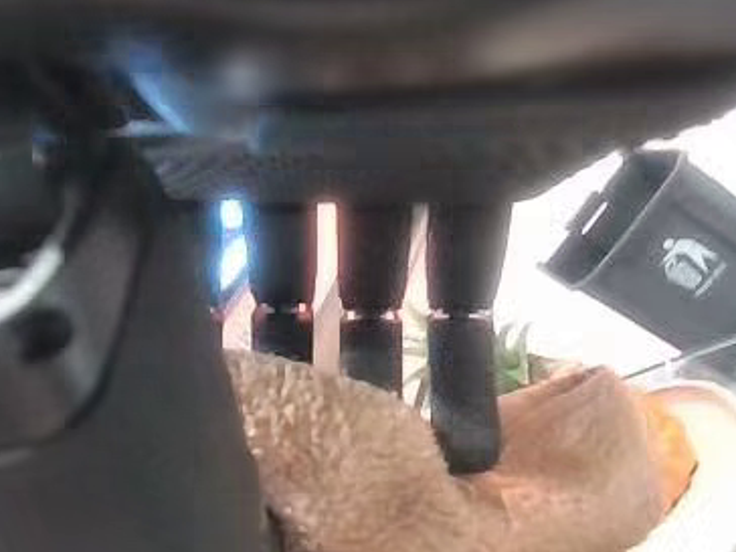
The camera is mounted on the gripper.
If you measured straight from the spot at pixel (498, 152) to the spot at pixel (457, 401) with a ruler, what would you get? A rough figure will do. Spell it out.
fifty-four millimetres

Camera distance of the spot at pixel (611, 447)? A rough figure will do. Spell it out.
one hundred twenty-three millimetres

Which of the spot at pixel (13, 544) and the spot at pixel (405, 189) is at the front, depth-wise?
the spot at pixel (13, 544)

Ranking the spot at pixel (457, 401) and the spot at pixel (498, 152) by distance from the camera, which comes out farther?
the spot at pixel (457, 401)

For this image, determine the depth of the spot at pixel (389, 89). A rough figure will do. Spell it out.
fifty-eight millimetres

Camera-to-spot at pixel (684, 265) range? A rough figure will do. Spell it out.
eight hundred ninety millimetres

